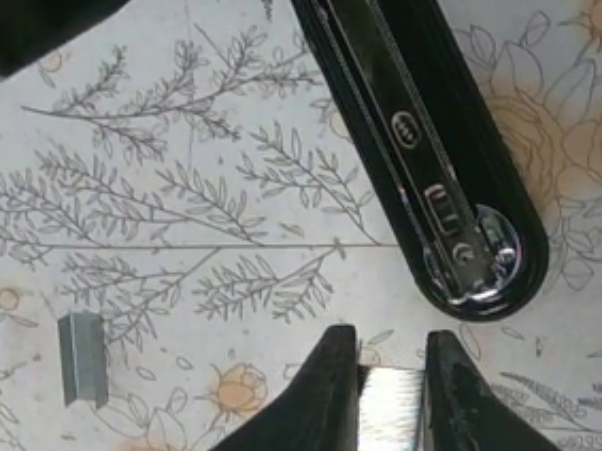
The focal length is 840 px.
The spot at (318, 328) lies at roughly 274 mm from the camera.
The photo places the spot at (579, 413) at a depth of 252 mm.
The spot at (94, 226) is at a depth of 293 mm.
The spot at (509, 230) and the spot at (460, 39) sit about 58 mm from each other.
